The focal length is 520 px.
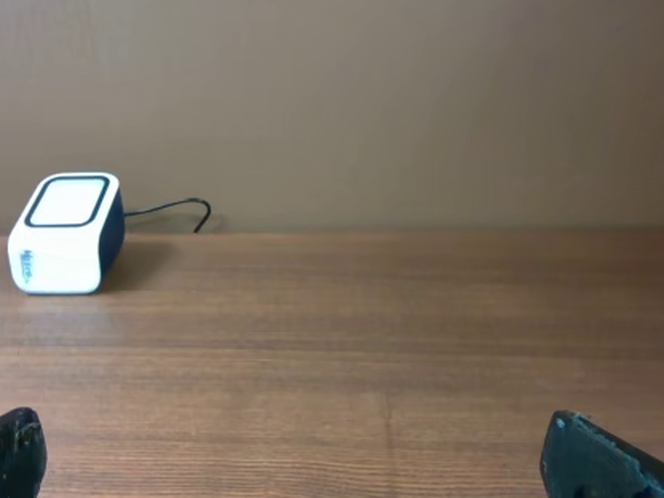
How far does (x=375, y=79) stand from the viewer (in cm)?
56.9

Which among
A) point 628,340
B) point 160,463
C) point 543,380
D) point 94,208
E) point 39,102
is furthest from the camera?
point 39,102

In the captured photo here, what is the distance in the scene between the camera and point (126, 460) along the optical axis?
1.020 feet

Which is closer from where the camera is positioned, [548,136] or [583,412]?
[583,412]

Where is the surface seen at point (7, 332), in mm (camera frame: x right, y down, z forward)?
(-282, 73, 427)

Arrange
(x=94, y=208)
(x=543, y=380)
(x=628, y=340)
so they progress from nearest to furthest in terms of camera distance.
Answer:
(x=543, y=380), (x=628, y=340), (x=94, y=208)

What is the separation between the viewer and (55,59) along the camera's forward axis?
542 millimetres

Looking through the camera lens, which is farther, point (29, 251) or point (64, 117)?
point (64, 117)

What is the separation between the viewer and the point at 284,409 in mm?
356

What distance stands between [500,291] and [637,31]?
31.8 centimetres

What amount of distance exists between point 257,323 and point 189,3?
1.114ft

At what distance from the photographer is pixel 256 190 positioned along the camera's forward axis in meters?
0.62

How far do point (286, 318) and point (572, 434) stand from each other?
1.240 ft

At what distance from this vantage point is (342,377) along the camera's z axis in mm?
387

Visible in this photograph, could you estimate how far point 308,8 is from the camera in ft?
1.75

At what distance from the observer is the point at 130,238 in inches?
23.78

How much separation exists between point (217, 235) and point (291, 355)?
9.84 inches

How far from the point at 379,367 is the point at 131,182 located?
1.259ft

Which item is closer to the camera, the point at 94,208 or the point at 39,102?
the point at 94,208

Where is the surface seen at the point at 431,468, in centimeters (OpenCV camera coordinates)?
(5.9, 13.1, 31.5)

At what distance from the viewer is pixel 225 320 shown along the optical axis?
45.2 centimetres

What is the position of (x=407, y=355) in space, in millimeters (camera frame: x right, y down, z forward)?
(59, 83, 413)

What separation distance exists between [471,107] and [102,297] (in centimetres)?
44.0
